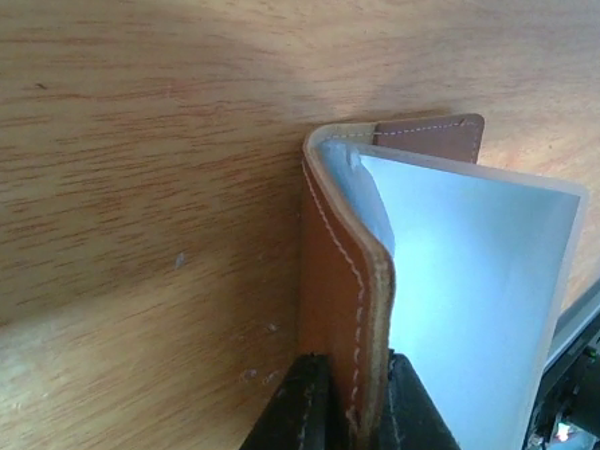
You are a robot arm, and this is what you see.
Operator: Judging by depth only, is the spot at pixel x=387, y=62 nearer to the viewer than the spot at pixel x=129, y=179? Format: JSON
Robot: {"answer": false}
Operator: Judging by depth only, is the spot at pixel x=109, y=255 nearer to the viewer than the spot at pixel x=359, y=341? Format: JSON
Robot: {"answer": false}
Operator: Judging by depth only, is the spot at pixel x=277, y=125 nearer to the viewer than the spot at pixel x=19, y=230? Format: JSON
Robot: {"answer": false}
